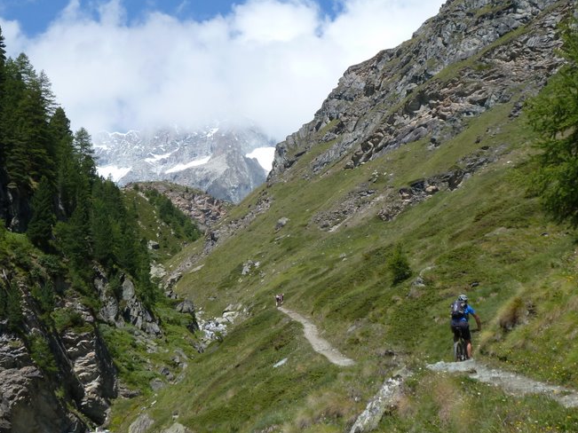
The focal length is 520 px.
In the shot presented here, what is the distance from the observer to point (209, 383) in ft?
120

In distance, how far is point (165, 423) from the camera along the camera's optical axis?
1297 inches

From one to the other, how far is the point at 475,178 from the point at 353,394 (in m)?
57.4

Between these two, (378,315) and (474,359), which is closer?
(474,359)

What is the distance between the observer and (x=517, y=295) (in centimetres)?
1907

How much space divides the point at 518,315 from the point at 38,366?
3346cm

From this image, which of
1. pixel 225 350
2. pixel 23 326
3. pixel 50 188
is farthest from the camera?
pixel 50 188

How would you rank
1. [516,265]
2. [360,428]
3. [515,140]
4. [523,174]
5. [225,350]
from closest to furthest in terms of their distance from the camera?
[360,428], [523,174], [516,265], [225,350], [515,140]

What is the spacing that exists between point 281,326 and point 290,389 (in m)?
18.3

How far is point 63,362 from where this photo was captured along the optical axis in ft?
138

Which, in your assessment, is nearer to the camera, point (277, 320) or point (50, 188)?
point (277, 320)

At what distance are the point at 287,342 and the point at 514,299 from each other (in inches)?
835

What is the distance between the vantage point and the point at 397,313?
30.9 m

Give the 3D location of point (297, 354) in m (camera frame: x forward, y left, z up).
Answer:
(32.35, -0.55, -8.51)

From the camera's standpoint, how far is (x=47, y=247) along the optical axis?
53105 mm

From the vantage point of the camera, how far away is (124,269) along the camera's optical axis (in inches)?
2653

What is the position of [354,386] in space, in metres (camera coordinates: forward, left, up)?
(19.09, -2.39, -6.17)

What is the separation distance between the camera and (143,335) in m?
59.2

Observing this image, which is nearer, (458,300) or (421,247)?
(458,300)

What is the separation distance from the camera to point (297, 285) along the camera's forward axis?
2665 inches

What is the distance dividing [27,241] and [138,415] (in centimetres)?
2133

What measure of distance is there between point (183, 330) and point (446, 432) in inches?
2401

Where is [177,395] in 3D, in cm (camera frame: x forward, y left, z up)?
(3911, 836, -1336)
